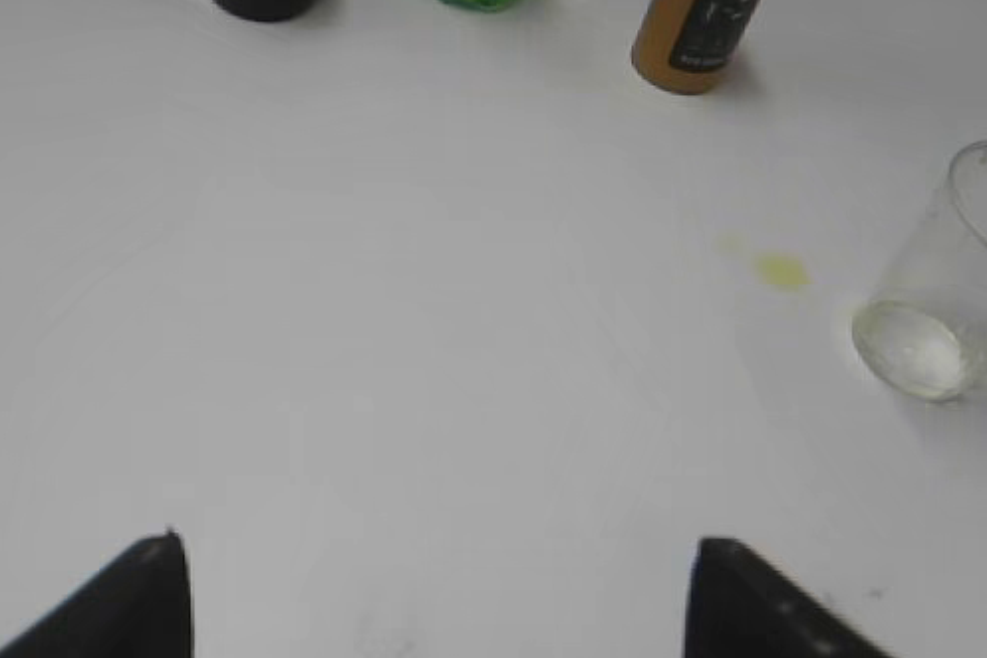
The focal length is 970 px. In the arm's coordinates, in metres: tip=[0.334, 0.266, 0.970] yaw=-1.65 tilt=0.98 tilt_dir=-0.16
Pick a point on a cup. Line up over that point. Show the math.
Cup: at (962, 299)
Going straight down, the gripper lands: below the image
Gap right in the image ≈ 0.213 m
Gap up in the image ≈ 0.182 m
Image right, in the arm's axes = (cos(yaw), sin(yaw)) = (cos(-1.65), sin(-1.65)) = (-0.079, -0.997)
Image up, in the arm's axes = (-sin(yaw), cos(yaw)) = (0.997, -0.079)
Move = gap right · image right + gap up · image up = 0.213 · (-0.079, -0.997) + 0.182 · (0.997, -0.079) = (0.165, -0.227) m
New position = tip + move = (0.334, 0.266) + (0.165, -0.227) = (0.499, 0.039) m
Distance to move = √(0.165² + (-0.227)²) = 0.281 m
Lined up to begin with (within 0.02 m)? 0.281 ≥ 0.02, so no
